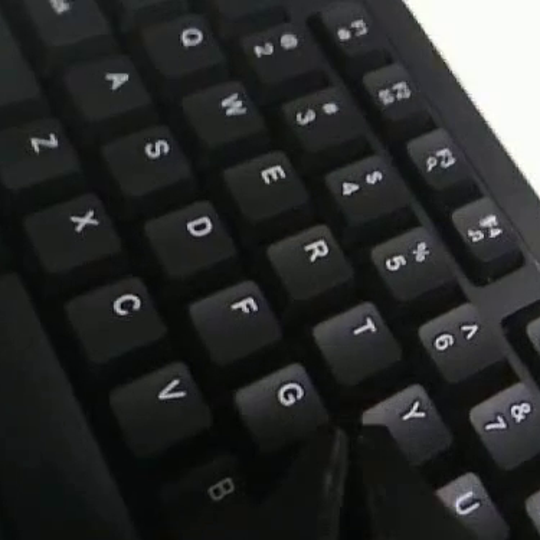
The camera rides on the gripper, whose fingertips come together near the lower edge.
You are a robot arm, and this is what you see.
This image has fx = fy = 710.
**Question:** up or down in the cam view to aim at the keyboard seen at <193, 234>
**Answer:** up

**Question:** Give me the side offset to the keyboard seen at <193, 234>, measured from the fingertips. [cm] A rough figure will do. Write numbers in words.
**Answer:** left three centimetres

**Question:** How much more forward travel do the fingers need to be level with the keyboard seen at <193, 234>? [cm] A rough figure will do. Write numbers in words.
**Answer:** three centimetres

